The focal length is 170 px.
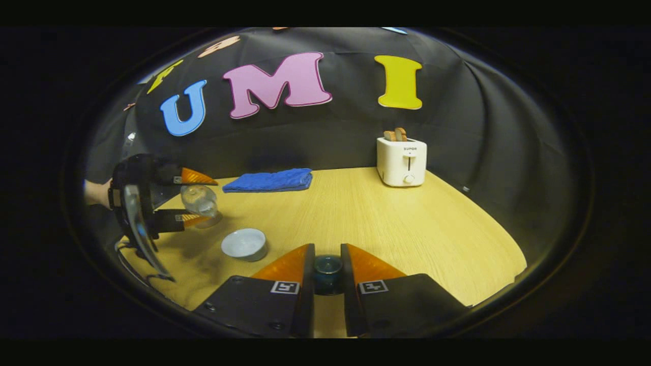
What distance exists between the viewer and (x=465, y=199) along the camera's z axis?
0.34 meters

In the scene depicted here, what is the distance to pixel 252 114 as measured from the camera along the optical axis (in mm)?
490

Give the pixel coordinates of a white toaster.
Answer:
(402, 161)

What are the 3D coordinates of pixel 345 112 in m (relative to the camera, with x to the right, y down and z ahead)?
(0.066, -0.292, 0.507)

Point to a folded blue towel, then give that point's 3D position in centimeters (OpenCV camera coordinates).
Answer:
(269, 180), at (-20.9, -2.7, 57.6)

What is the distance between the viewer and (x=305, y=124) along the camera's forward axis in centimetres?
53.5

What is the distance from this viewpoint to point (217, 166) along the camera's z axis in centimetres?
63.0

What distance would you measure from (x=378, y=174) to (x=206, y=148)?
73.7 centimetres

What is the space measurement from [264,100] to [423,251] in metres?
0.64

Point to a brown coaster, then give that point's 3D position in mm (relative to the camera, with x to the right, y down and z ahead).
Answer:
(213,222), at (-300, 106, 349)

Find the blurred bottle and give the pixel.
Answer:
[200, 201]

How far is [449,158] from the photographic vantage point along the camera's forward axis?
0.58m

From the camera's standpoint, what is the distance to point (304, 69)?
1.291ft

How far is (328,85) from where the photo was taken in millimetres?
439

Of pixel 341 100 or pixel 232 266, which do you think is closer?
pixel 232 266

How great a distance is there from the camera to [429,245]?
9.02 inches

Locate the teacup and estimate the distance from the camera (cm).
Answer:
(244, 244), 24.1 cm

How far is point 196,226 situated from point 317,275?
1.373ft

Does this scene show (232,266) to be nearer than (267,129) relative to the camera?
Yes

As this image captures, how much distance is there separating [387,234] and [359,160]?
1.390ft

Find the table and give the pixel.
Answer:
[407,229]

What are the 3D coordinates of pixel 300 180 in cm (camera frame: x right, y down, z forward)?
(-8.4, -2.6, 52.1)

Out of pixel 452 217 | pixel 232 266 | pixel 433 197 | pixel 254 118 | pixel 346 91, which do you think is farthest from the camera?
pixel 254 118
